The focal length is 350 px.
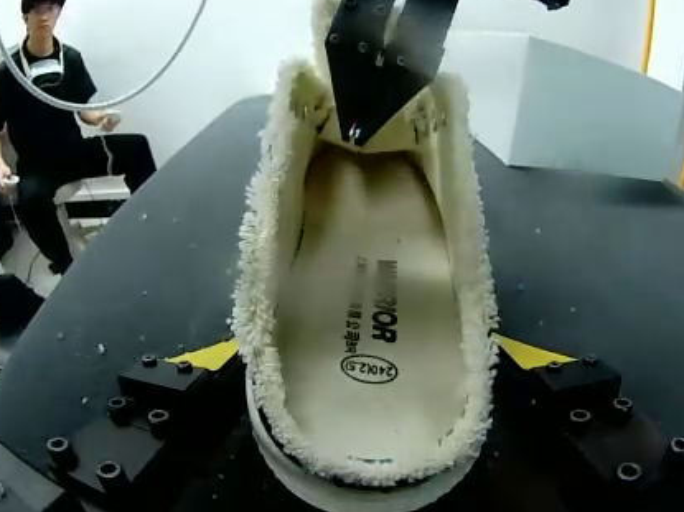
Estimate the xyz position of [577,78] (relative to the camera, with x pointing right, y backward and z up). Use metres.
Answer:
(0.242, -0.264, 0.180)

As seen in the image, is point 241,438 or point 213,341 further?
point 213,341

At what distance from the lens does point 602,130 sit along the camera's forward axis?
0.977 feet

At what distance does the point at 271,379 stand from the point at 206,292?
0.325ft

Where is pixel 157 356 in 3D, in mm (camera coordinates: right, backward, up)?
(-79, -129, -44)

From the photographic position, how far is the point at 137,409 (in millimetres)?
71

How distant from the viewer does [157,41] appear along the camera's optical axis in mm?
1143

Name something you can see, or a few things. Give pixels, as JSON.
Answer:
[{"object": "cream tongue", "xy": [412, 124]}]

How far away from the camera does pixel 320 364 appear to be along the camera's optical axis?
0.101 meters

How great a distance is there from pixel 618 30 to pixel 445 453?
1702 mm

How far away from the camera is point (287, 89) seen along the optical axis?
113 mm

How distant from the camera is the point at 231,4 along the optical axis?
109.8cm

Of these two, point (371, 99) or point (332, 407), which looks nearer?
point (332, 407)

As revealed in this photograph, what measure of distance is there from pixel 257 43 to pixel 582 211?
4.572 ft

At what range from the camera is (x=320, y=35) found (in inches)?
4.60

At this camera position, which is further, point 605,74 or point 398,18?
point 605,74

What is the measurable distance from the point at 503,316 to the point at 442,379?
0.078m

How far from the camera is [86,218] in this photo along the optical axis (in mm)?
1627
